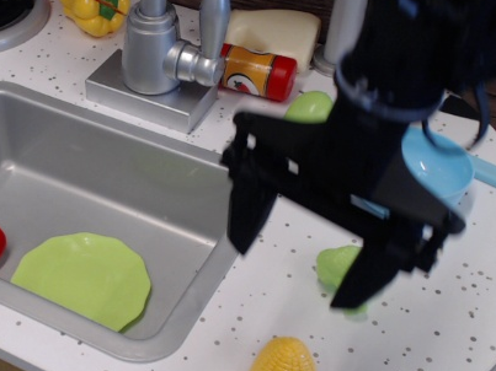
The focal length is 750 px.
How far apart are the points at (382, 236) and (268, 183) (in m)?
0.051
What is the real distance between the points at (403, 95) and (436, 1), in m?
0.032
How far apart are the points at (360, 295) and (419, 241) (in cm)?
3.5
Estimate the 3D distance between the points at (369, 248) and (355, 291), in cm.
2.5
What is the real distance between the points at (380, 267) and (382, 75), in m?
0.087
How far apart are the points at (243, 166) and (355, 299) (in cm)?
7.8
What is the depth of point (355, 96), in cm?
26.4
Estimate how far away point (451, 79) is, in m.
0.248
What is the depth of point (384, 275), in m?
0.312
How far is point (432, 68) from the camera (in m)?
0.253
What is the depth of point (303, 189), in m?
0.320
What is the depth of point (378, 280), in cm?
31.5
